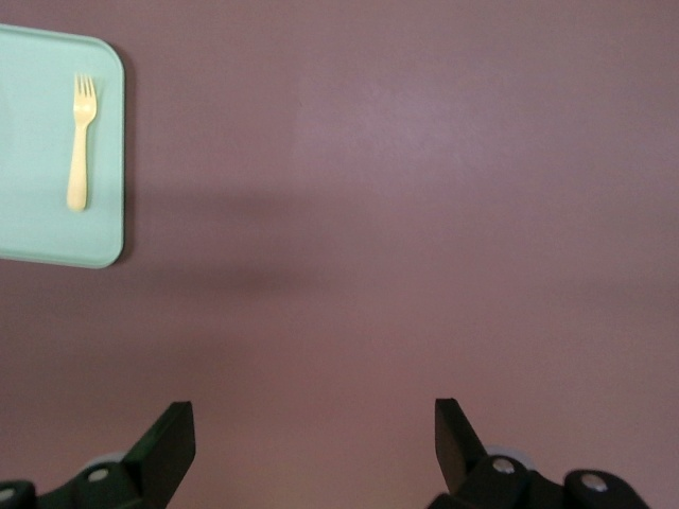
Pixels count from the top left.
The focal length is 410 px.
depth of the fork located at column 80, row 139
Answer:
About 48.2cm.
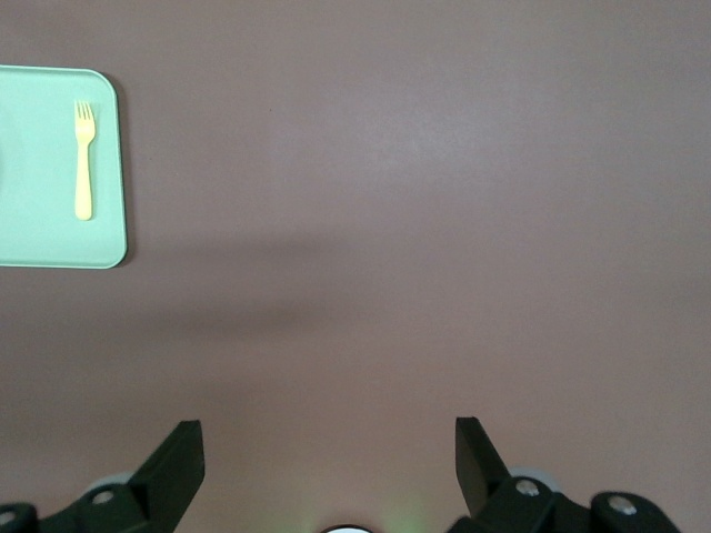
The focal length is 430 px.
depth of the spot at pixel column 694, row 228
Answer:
About 61.9cm.
